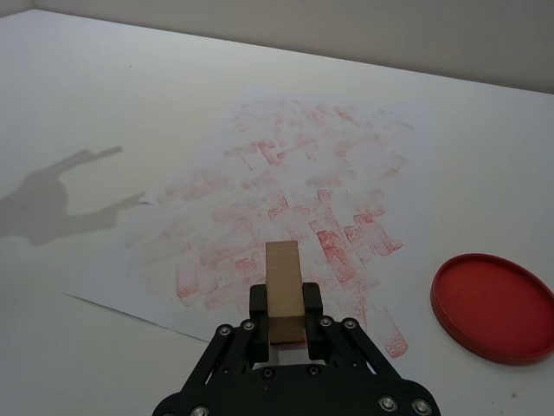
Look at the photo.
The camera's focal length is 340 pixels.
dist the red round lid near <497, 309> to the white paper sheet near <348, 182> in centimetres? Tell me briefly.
My estimate is 13.3 centimetres.

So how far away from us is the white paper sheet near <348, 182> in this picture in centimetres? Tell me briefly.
Roughly 27.3 centimetres.

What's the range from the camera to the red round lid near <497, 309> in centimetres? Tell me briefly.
Roughly 18.5 centimetres.

